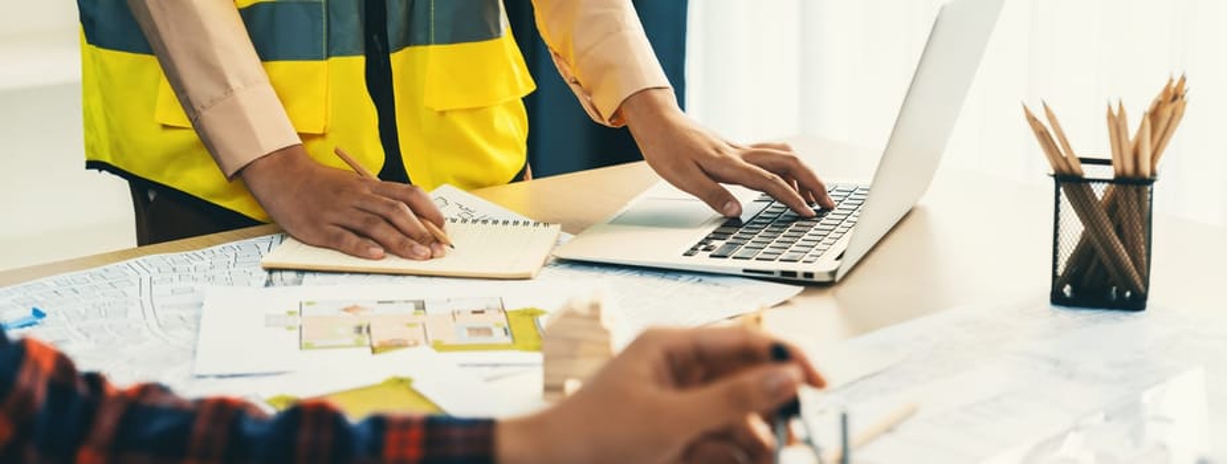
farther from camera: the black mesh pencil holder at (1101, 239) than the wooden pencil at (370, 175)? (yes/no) no
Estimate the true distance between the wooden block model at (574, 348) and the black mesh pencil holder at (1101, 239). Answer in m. around 0.38 metres
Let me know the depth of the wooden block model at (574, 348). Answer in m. around 1.26 metres
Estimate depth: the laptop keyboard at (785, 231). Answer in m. around 1.61 metres
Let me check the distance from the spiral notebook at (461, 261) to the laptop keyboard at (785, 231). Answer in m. around 0.25 metres
